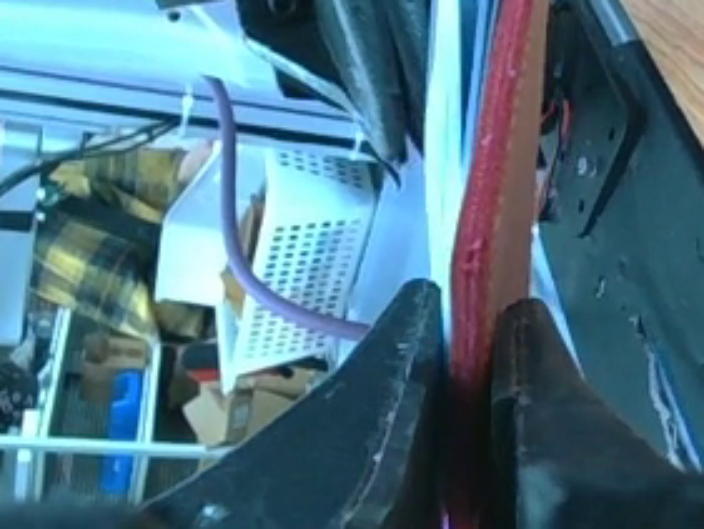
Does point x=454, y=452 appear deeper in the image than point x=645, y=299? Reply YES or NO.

NO.

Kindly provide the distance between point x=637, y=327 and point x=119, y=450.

181 inches

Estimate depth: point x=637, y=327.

17 inches or so.

